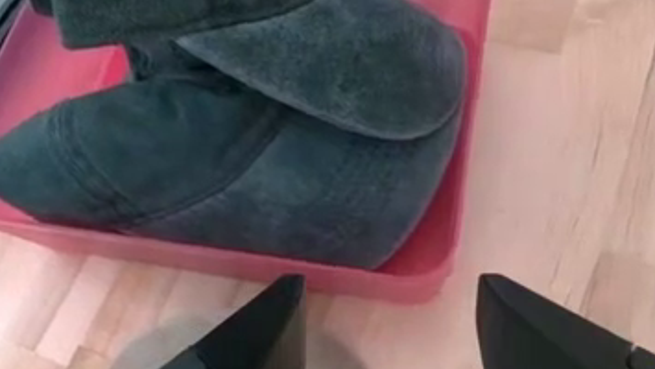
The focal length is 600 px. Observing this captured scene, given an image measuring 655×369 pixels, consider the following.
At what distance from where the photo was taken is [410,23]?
0.272m

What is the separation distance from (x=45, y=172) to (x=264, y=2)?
0.411 ft

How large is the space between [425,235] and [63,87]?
232mm

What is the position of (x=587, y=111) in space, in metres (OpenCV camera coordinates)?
(0.137, -0.038, 0.313)

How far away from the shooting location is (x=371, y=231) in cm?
27.2

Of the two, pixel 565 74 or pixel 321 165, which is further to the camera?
pixel 565 74

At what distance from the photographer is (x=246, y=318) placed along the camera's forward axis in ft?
0.282

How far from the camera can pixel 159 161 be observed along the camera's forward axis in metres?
0.260

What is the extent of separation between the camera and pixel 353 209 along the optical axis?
0.270 m

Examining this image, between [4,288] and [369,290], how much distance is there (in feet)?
0.701

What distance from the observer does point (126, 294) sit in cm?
32.4

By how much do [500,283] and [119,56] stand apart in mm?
351

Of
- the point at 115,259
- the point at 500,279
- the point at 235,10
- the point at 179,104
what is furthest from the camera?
the point at 115,259

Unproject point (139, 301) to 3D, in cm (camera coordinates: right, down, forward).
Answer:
(-10.1, 6.3, 32.1)

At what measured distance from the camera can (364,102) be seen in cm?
24.5

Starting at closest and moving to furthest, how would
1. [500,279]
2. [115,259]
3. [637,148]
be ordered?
[500,279], [637,148], [115,259]

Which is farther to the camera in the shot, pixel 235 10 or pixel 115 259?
pixel 115 259

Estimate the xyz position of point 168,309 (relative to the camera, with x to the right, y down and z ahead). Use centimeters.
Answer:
(-8.4, 6.6, 31.6)

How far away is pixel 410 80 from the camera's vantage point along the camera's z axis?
262 millimetres

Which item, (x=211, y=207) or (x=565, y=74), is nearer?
(x=211, y=207)

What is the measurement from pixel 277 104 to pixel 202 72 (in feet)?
0.112

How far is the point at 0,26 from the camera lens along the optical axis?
0.416 meters

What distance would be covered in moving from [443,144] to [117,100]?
0.477ft
